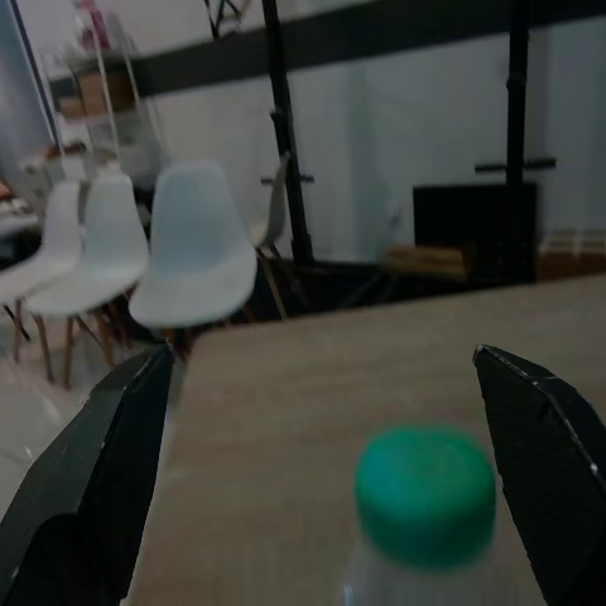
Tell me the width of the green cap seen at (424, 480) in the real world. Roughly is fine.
30 mm
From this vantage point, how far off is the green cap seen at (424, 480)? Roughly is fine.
110 mm
